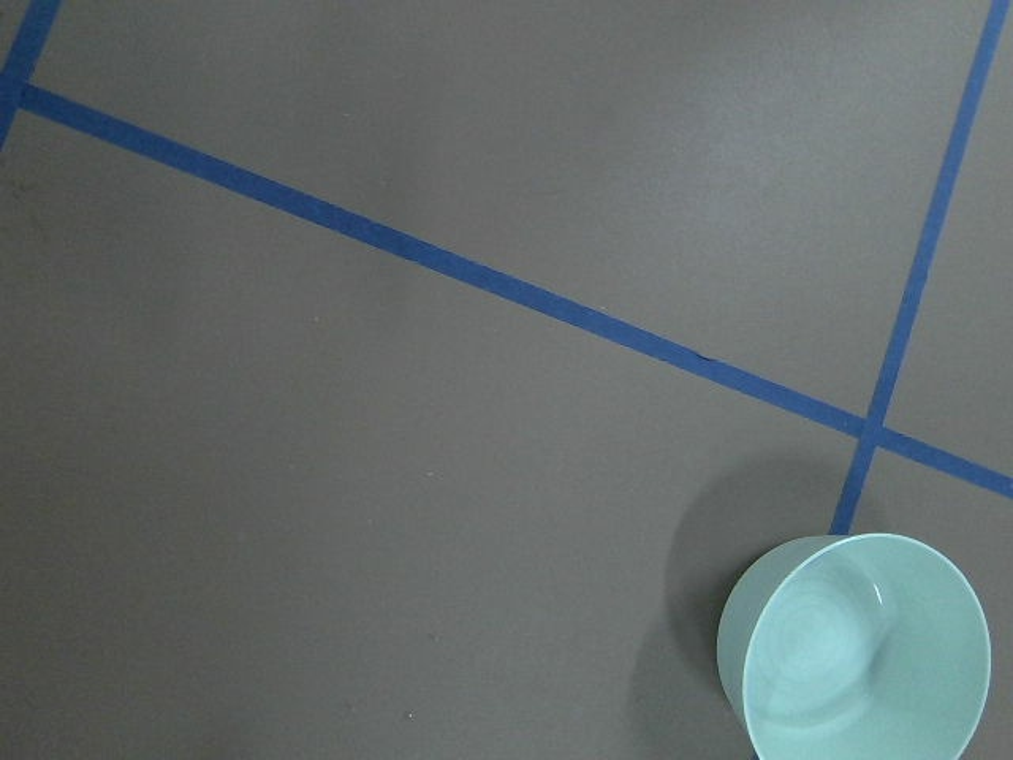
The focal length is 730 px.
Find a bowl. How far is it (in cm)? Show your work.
Location: (857, 649)
Opposite edges: (717, 646), (990, 646)
Span in pixels = 990 - 717 = 273 px
True span: about 11.7 cm
Distance from the camera = focal length * true span / span in pixels = 730 * 11.7 / 273 = 31.3 cm
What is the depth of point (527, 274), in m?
0.320
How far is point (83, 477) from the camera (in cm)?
28.8
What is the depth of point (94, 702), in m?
0.289
